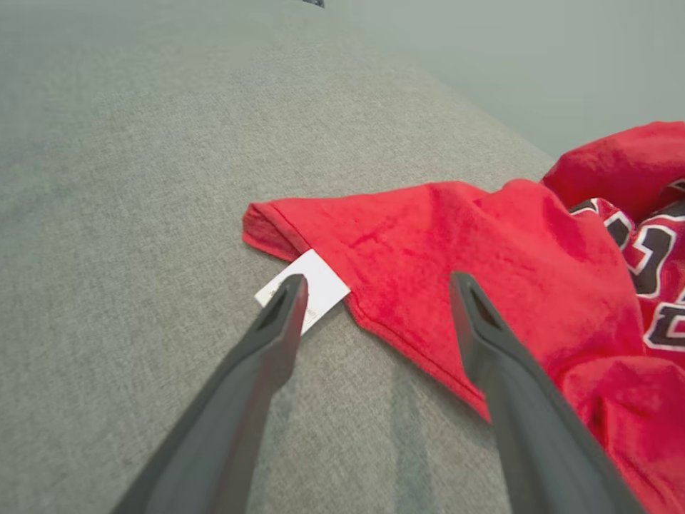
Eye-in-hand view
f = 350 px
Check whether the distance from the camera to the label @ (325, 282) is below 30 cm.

yes

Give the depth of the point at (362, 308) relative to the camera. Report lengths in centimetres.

15.5 cm

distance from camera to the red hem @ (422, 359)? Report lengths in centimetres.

13.8 cm

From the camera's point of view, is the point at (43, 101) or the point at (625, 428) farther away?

the point at (43, 101)

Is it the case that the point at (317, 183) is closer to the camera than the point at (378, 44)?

yes

